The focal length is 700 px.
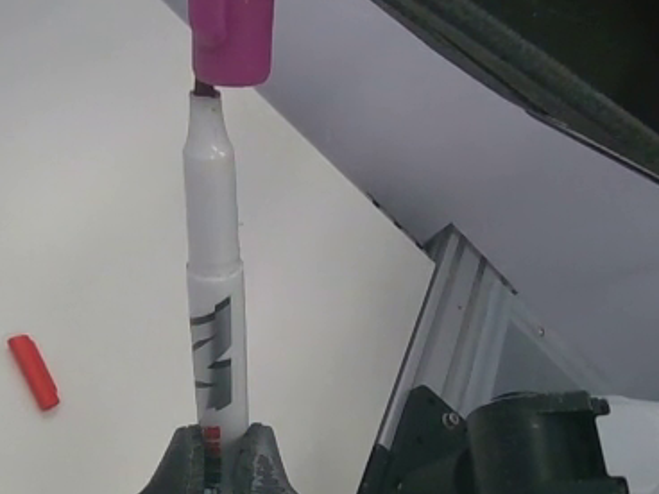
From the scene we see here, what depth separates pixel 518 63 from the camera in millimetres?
102

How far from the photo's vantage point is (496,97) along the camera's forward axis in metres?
0.60

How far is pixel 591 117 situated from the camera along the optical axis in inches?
4.22

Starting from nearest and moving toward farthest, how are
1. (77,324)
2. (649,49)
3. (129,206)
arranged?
(649,49), (77,324), (129,206)

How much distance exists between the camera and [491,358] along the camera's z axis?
62.9cm

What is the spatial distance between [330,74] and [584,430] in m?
0.38

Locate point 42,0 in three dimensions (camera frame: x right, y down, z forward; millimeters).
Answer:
(-204, -174, 495)

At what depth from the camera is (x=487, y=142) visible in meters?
0.63

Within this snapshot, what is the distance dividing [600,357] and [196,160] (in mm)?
694

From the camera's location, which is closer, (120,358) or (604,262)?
(120,358)

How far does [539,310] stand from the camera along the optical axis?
714 mm

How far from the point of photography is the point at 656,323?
2.245 ft

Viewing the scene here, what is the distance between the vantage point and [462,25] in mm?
97

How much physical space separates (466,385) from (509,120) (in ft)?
0.74

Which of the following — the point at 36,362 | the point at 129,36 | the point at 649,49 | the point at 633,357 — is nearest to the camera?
the point at 649,49

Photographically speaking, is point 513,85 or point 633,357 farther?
point 633,357

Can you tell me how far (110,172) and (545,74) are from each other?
398mm

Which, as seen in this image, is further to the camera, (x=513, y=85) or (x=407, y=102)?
(x=407, y=102)

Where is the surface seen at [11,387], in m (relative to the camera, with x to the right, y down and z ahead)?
(-0.166, 0.073, 0.344)

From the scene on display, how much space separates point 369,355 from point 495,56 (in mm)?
452

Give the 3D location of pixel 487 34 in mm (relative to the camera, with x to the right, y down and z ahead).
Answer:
(21, -28, 99)

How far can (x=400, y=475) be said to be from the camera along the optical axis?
1.575 ft

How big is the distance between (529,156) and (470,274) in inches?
4.76
